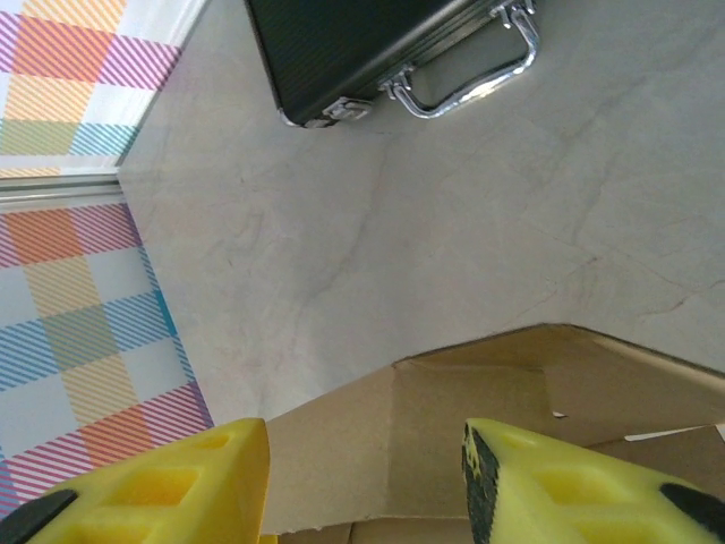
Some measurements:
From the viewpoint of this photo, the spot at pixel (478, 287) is 35.7 centimeters away.
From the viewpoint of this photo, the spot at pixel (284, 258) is 50.8 centimeters away.
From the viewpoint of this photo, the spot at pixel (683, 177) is 25.6 centimeters away.
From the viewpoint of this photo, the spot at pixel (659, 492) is 6.2 centimeters away.
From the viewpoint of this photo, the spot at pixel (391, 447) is 10.8 centimeters away.
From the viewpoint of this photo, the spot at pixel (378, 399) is 11.8 centimeters away.
